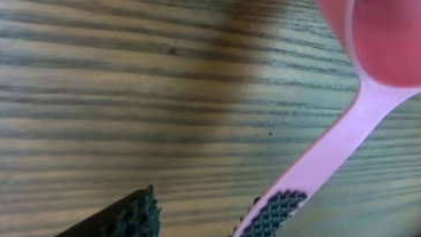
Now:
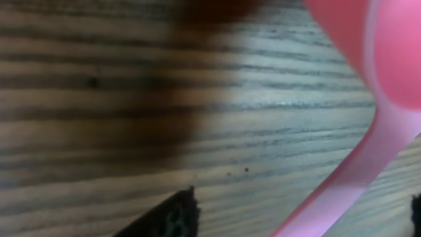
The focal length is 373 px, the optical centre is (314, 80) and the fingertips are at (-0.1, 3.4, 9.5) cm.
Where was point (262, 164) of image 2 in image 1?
[283, 131]
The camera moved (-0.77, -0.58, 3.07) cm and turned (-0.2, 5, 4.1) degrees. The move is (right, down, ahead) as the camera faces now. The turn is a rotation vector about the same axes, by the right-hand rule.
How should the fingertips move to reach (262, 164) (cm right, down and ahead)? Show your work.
Same point in image 1: (283, 131)
Lens distortion: small
Without the rotation = (283, 131) rotated by (0.2, -5, -4.1) degrees = (254, 133)
Disparity in y = 133 - 164 = -31 px
Pixels from centre = 133 - 80 = 53 px
Depth = (focal length * move down - pixels from centre * move ahead) / disparity = (373 * (-0.58) - 53 * 3.07) / (-31) = (-216.34 - 162.71) / (-31) = -379.05 / (-31) = 12.2 cm
Right of the camera = (x - centre x) * depth / focal length = (262 - 314) * 12.2 / 373 = -1.7 cm
Down from the camera = (y - centre y) * depth / focal length = (164 - 80) * 12.2 / 373 = 2.7 cm
From the fingertips = (right, down, depth) - fingertips = (-1.7, 2.7, 12.2) - (-0.1, 3.4, 9.5) = (-1.6, -0.7, 2.7) cm
If I closed now, would that point be between the fingertips? no
